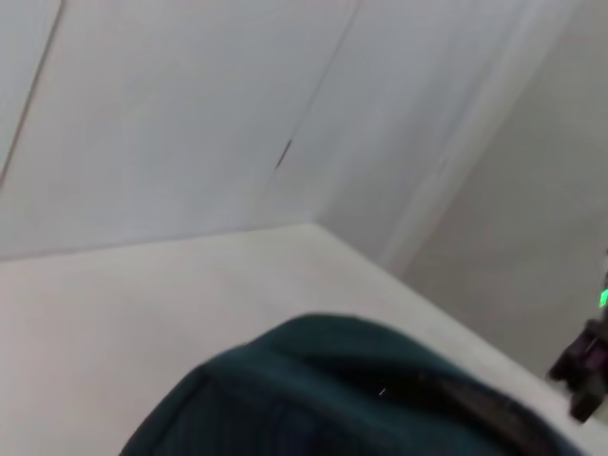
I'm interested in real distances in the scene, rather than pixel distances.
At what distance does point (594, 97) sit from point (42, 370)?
161.3cm

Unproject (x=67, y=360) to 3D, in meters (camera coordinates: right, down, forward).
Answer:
(-0.171, 0.096, 0.434)

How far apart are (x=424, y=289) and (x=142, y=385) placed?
1522mm

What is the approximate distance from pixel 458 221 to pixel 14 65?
1.580 m

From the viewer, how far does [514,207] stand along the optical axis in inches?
67.73

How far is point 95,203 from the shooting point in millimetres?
535

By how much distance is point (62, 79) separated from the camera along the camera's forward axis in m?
0.425

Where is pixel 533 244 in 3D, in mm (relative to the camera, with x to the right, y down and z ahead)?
(687, 40, 1700)

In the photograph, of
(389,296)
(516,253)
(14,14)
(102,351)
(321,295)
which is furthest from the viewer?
(516,253)

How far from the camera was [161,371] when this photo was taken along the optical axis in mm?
474

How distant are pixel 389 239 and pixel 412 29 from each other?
0.720 meters

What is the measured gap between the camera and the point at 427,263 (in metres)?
1.865

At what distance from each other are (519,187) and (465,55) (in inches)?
28.97

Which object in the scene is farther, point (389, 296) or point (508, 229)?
point (508, 229)

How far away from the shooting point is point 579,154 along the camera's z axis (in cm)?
162.5

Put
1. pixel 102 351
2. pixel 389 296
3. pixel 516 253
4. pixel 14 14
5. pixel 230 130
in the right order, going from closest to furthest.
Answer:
pixel 14 14 < pixel 102 351 < pixel 230 130 < pixel 389 296 < pixel 516 253

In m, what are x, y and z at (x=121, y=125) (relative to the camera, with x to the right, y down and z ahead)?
(-0.152, -0.091, 0.500)

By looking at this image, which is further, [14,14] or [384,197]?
[384,197]

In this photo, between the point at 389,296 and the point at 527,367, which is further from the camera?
the point at 527,367

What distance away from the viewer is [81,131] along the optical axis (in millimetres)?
468

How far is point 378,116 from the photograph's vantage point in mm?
935

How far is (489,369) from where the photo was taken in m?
0.838

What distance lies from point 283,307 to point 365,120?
14.28 inches
